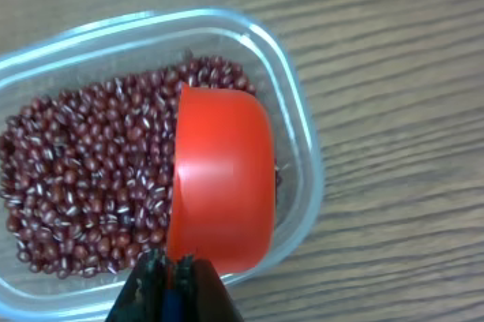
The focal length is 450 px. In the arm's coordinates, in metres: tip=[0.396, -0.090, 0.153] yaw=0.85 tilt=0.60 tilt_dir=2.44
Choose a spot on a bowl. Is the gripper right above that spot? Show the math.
Bowl: at (137, 42)
Going straight down, the gripper lands at: (190, 227)
Gap right in the image ~ -0.023 m
Gap up in the image ~ 0.085 m
Image right, in the arm's axes = (cos(yaw), sin(yaw)) = (cos(0.85), sin(0.85)) = (0.660, 0.751)
Image up, in the arm's axes = (-sin(yaw), cos(yaw)) = (-0.751, 0.660)
Move = gap right * image right + gap up * image up = -0.023 * (0.660, 0.751) + 0.085 * (-0.751, 0.660) = (-0.079, 0.039) m
Goal = tip + move = (0.396, -0.090) + (-0.079, 0.039) = (0.317, -0.051) m
Distance to move = sqrt((-0.079)**2 + 0.039**2) = 0.088 m
Lined up (within 0.02 m)? 0.088 >= 0.02, so no
